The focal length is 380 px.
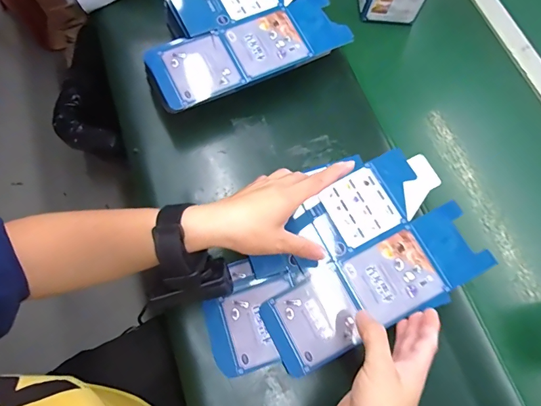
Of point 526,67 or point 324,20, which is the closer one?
point 324,20

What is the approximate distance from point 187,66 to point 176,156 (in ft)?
0.348

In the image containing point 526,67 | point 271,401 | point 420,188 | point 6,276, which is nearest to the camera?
point 6,276

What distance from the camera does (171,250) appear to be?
0.322 meters

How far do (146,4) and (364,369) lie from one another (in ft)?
1.745

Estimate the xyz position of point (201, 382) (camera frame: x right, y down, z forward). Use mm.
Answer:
(-71, 183, 392)

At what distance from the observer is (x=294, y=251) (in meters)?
0.353

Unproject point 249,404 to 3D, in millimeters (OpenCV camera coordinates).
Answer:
(-20, 198, 377)

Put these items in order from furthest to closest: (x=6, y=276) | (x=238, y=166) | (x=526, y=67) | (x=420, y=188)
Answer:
(x=526, y=67) → (x=238, y=166) → (x=420, y=188) → (x=6, y=276)

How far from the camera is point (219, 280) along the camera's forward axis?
0.341 meters

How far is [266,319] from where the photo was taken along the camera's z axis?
1.299ft

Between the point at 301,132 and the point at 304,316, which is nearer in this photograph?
the point at 304,316

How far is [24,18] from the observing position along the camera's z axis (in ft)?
4.391

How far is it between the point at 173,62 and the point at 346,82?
0.741 feet

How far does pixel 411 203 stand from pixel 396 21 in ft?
1.004

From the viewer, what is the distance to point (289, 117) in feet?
1.636

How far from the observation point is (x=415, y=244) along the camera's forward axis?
405 millimetres

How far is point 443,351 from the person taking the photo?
0.417 metres

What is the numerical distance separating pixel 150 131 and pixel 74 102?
1.104ft

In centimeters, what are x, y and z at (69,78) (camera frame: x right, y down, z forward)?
(-37.9, -23.5, 72.4)

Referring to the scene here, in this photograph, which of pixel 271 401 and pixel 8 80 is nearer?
pixel 271 401

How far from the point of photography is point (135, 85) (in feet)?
1.613

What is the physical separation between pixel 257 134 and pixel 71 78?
454mm
